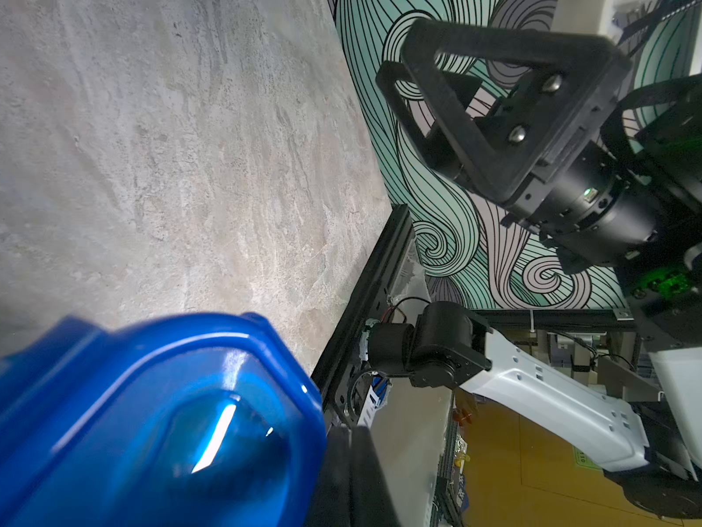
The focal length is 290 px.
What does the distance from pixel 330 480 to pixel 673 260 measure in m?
0.247

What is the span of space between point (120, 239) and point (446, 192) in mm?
525

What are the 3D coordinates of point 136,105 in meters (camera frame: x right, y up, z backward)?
(-0.136, 0.093, -0.186)

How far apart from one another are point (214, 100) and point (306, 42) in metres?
0.179

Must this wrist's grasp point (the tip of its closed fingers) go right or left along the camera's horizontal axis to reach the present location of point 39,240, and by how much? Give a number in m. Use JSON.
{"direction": "left", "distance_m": 0.152}

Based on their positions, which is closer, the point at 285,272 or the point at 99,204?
the point at 99,204

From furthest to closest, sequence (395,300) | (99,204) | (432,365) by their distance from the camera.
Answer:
1. (395,300)
2. (432,365)
3. (99,204)

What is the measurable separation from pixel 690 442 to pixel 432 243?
44.2 cm

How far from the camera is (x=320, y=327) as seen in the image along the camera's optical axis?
0.338 m

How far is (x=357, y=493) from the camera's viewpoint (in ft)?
0.215

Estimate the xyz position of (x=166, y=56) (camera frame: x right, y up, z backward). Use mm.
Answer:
(-128, 134, -206)

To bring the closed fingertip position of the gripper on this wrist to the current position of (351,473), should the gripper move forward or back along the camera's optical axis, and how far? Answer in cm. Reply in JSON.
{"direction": "back", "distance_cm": 2.2}

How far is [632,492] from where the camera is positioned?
0.305 metres

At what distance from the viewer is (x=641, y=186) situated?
0.594ft

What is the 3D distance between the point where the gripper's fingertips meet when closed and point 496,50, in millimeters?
156

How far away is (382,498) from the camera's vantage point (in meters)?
0.063

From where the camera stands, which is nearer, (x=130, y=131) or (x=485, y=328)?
(x=130, y=131)

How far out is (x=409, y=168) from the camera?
1.869 feet

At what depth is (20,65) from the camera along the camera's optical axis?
0.143 metres

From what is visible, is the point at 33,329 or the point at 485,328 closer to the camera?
the point at 33,329

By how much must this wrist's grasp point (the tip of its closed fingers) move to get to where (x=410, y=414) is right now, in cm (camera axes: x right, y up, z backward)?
(11.0, -20.9, -44.8)

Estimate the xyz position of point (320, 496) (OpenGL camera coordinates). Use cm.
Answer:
(-0.7, -4.8, -6.4)

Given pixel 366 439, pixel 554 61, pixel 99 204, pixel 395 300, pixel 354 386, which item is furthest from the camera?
pixel 395 300

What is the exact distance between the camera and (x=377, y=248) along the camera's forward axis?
1.620 feet

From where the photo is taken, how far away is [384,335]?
37.6cm

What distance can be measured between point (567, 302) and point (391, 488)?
19.34 inches

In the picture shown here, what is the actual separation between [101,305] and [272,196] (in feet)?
0.526
